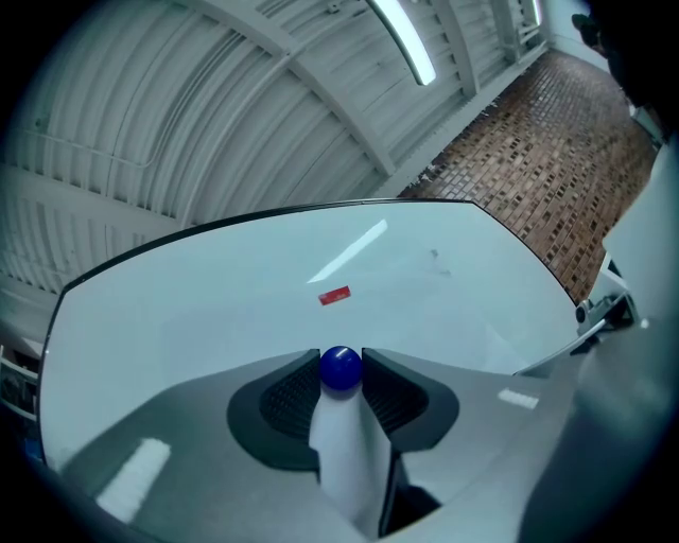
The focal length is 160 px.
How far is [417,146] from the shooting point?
59.60 inches

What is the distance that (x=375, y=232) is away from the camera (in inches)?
8.28

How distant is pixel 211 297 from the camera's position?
0.116m

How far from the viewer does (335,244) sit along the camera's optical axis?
0.183m

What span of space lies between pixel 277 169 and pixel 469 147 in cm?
172.0

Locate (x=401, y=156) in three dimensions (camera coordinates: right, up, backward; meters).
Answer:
(0.713, 1.323, -1.545)

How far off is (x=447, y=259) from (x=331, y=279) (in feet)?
0.540

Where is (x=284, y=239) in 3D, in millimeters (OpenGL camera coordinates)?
(-64, 37, -178)

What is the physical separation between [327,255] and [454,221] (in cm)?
31.3

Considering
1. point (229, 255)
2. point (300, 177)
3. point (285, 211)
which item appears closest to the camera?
point (229, 255)

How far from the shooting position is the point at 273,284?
0.134 meters

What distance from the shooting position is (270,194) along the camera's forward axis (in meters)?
1.271

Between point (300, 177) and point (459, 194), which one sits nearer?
point (459, 194)

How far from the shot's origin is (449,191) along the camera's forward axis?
1.087m

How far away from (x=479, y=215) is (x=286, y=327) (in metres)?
0.592

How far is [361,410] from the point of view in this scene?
8.3 cm

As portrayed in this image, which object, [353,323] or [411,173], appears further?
[411,173]

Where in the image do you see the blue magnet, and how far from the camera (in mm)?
(340,368), 90 mm
